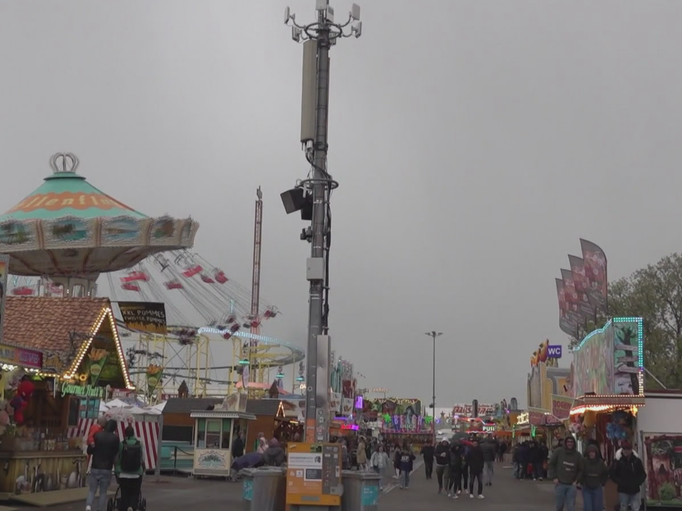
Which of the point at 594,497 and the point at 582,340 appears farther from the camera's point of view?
the point at 582,340

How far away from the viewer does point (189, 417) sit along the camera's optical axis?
114ft

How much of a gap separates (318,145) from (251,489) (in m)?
5.56

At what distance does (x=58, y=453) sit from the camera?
19.9 m

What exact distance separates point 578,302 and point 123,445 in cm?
2818

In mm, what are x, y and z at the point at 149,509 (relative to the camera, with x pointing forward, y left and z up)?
(17577, 3749, -4972)

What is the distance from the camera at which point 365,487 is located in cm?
1376

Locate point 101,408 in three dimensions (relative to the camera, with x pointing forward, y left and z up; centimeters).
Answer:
(3317, 885, -565)

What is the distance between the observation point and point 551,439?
4837 cm

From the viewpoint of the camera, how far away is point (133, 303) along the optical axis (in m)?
31.6

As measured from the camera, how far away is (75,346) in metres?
19.7

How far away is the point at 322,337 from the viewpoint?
550 inches

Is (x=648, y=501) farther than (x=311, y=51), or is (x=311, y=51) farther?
(x=648, y=501)

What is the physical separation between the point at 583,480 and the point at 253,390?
44108mm

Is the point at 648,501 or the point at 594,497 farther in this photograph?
the point at 648,501

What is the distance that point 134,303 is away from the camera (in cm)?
3163

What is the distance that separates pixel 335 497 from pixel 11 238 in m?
27.7

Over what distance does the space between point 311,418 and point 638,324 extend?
12.6 metres

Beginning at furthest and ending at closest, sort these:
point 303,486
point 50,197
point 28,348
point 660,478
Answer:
point 50,197 > point 660,478 > point 28,348 > point 303,486

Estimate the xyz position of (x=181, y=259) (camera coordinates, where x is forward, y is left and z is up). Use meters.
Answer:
(50.11, 8.87, -0.21)

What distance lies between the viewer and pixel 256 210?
76.2 m

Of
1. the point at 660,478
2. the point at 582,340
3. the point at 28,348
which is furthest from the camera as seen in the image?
the point at 582,340

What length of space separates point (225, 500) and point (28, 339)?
5762mm
